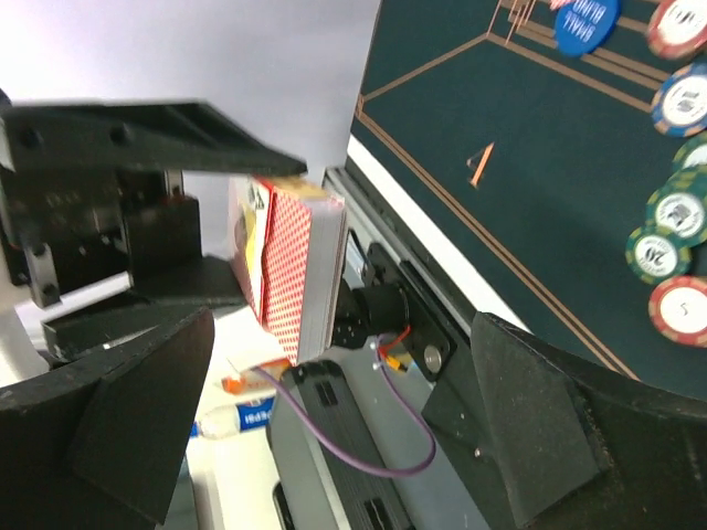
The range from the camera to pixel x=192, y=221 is 25.0 cm.
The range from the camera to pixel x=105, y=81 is 52.5 cm.
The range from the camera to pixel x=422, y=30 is 47.8 cm.
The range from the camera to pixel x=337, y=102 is 65.1 cm.
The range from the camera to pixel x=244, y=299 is 23.4 cm.
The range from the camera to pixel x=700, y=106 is 25.0 cm.
